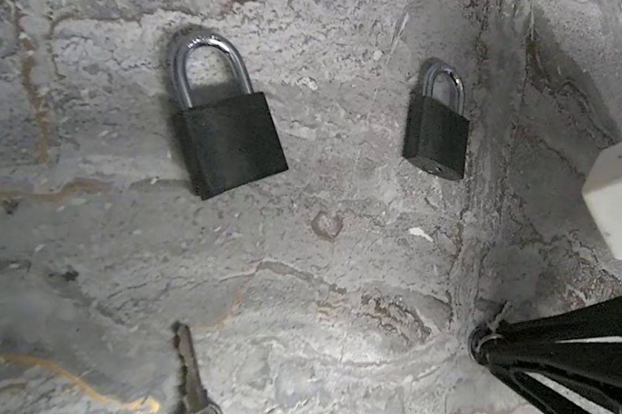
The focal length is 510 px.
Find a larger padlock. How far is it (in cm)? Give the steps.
Location: (226, 131)
Opposite edges: (171, 122), (260, 92)
Size in pixels = √((260 − 171)² + (122 − 92)²) = 94 px
True size ≈ 3.1 cm
Distance from the camera = focal length × true size ÷ size in pixels = 510 × 3.1 ÷ 94 = 16.8 cm
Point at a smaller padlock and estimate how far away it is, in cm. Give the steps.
Location: (437, 124)
Opposite edges: (432, 174), (445, 62)
Size in pixels = √((445 − 432)² + (174 − 62)²) = 113 px
True size ≈ 5.5 cm
Distance from the camera = focal length × true size ÷ size in pixels = 510 × 5.5 ÷ 113 = 24.8 cm
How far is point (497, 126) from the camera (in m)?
0.28
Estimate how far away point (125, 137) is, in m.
0.16
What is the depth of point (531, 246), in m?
0.29
